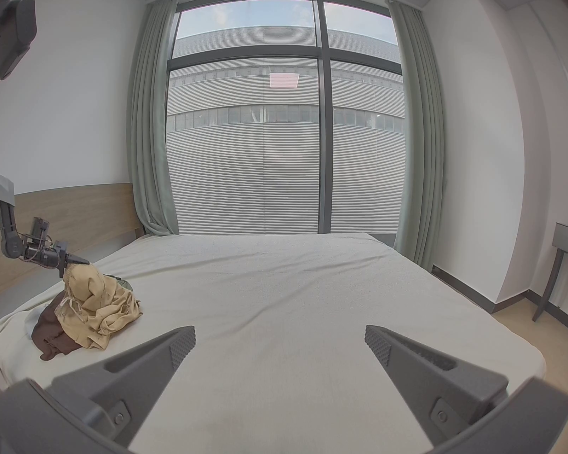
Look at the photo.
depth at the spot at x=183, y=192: 1468 millimetres
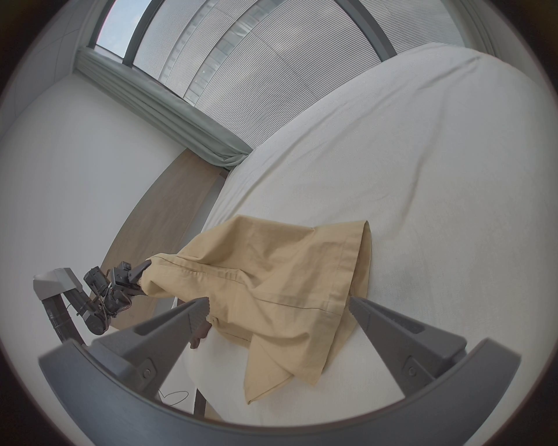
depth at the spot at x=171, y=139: 1108 millimetres
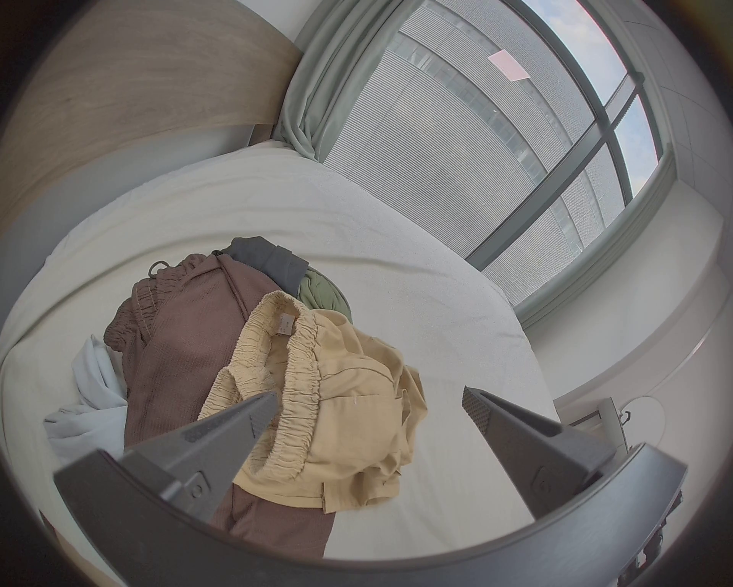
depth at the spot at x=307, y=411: 139 millimetres
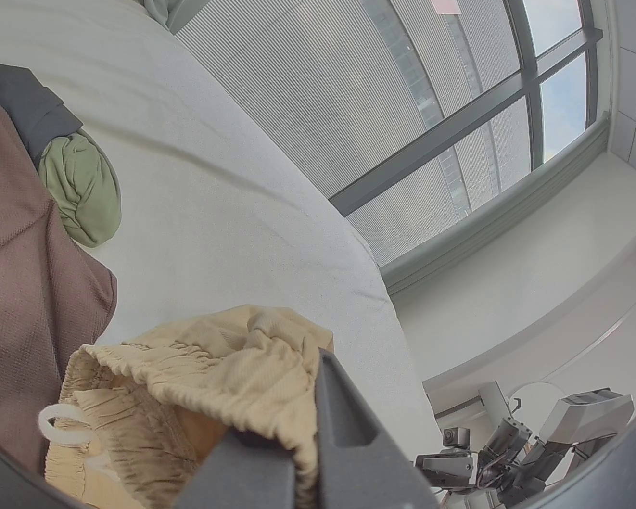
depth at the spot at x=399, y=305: 2169 millimetres
